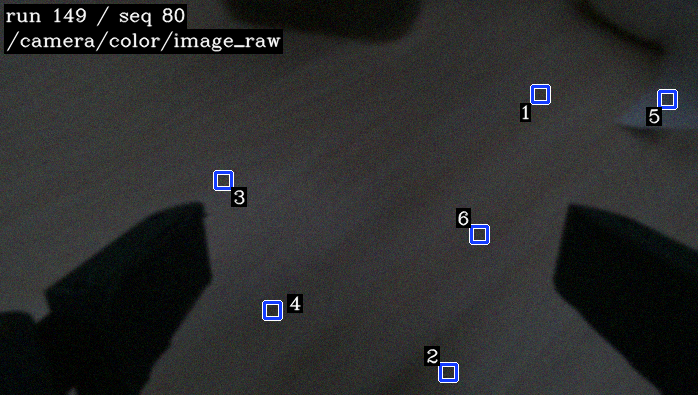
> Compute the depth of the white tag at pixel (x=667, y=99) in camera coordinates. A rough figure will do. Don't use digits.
One hundred eighty-nine millimetres.
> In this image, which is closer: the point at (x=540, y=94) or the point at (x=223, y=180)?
The point at (x=223, y=180).
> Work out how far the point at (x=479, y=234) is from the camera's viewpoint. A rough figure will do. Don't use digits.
One hundred fifty-five millimetres.
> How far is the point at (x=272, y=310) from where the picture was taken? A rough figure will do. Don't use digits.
One hundred thirty-nine millimetres.
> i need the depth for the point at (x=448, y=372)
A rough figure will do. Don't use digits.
One hundred twenty-eight millimetres.
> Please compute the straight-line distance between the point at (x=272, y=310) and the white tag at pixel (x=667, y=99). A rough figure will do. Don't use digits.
Two hundred twenty-seven millimetres.
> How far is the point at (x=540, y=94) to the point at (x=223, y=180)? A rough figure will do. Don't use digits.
One hundred seventy-five millimetres.
